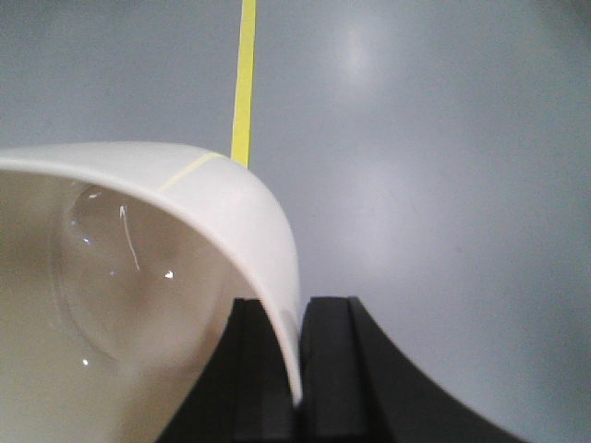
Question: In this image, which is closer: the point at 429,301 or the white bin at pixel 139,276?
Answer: the white bin at pixel 139,276

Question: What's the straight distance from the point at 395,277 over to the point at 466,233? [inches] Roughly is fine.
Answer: roughly 10 inches

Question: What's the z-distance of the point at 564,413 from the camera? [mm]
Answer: roughly 999 millimeters

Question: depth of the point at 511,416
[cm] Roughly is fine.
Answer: roughly 100 centimeters

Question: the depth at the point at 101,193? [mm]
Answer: roughly 169 millimeters

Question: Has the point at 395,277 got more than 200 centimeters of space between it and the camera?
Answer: no

